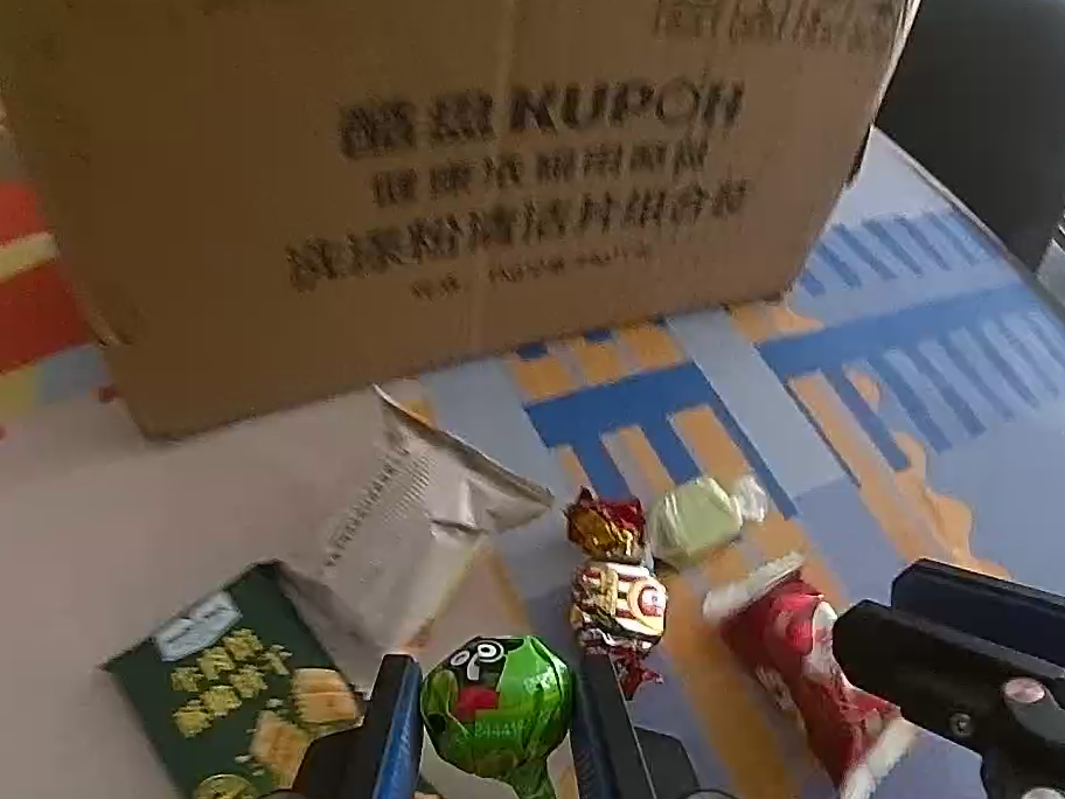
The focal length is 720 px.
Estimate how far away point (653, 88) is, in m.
0.15
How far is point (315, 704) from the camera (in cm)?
14.5
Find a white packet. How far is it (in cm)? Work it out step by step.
Position in the image: (396, 551)
Endpoints: (353, 629), (465, 443)
Apparent size = sqrt((465 - 353)^2 + (629 - 443)^2) = 217 px
Real size ≈ 4.9 cm
Depth = focal length * real size / apparent size = 720 * 4.9 / 217 = 16.3 cm
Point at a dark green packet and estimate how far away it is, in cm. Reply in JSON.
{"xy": [234, 683], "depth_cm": 14.8}
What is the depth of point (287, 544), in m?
0.18
